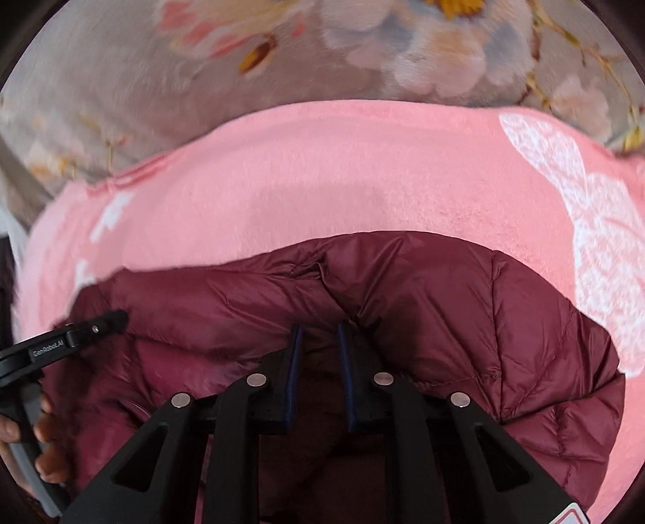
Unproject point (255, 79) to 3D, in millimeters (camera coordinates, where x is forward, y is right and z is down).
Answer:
(196, -71, -197)

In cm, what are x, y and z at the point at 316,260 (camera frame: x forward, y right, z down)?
(11.8, -0.4, -0.4)

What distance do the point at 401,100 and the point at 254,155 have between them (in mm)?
170

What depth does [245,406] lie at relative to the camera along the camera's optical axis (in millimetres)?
63

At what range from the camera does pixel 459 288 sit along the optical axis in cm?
9.3

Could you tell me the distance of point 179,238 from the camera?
187 mm

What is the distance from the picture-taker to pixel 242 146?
8.35 inches

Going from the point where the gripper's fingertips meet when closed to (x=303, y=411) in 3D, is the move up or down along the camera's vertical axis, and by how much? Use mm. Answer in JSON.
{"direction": "down", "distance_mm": 22}

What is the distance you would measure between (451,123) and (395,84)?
2.86 inches

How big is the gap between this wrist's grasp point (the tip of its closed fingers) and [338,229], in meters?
0.063

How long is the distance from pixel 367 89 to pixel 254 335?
0.256 metres

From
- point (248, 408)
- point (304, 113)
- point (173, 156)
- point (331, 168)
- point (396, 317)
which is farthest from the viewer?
point (173, 156)

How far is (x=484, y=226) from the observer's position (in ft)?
0.417

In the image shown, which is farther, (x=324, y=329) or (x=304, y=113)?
(x=304, y=113)

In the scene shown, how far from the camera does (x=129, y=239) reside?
0.224 m

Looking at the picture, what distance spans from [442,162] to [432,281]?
0.115 metres

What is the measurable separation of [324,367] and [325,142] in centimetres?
16.9

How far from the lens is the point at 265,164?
0.619 ft

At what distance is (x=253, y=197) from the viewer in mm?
177

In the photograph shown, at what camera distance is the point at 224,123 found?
25.3cm

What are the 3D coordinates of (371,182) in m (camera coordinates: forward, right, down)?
(0.157, 0.031, -0.058)

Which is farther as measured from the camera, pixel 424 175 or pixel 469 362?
pixel 424 175

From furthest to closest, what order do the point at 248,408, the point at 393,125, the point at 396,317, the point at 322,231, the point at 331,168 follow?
the point at 393,125 → the point at 331,168 → the point at 322,231 → the point at 396,317 → the point at 248,408

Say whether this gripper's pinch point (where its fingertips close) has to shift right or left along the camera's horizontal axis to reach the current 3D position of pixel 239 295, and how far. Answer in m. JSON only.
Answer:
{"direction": "left", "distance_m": 0.044}

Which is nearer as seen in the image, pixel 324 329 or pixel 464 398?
pixel 464 398

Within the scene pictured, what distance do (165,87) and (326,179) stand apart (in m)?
0.227

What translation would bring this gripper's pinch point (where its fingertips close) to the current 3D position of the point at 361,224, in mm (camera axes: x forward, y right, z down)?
(15, 21, -63)
